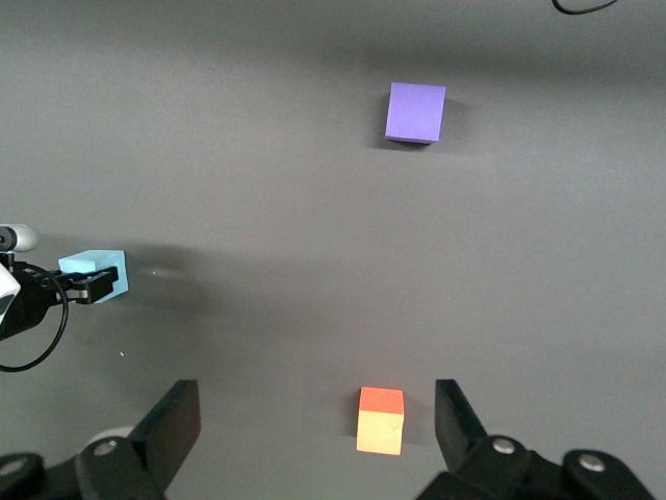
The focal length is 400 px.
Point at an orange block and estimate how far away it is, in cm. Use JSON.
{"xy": [381, 419], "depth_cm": 54.2}
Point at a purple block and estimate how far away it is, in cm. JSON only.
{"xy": [415, 111], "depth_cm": 46.1}
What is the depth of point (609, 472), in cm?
9.1
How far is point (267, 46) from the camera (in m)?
0.52
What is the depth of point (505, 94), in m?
0.49
